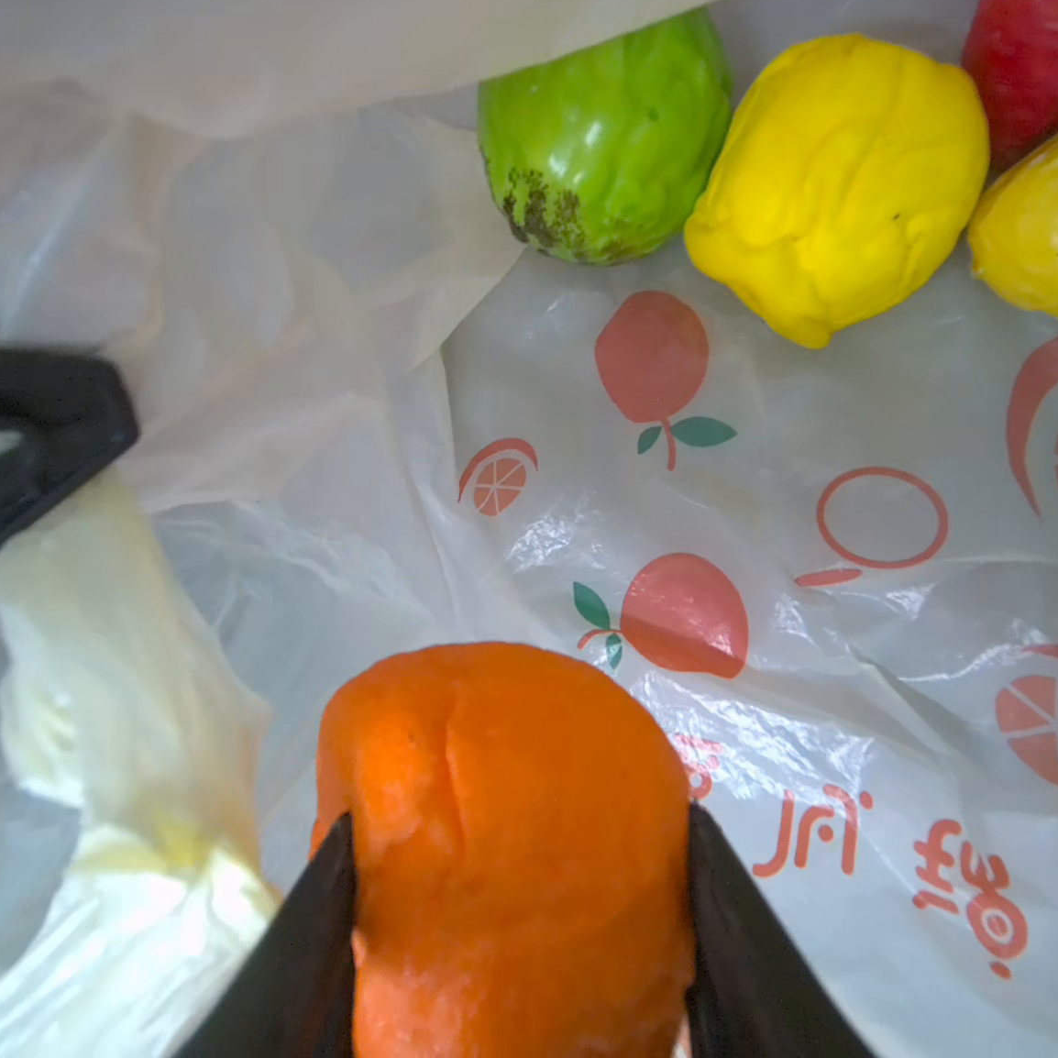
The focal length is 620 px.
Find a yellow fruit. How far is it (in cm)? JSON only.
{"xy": [832, 212], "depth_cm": 14.6}
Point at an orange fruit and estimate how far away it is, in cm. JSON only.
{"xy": [501, 769], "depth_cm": 8.0}
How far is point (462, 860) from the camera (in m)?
0.07
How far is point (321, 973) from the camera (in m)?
0.07
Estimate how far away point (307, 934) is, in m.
0.07
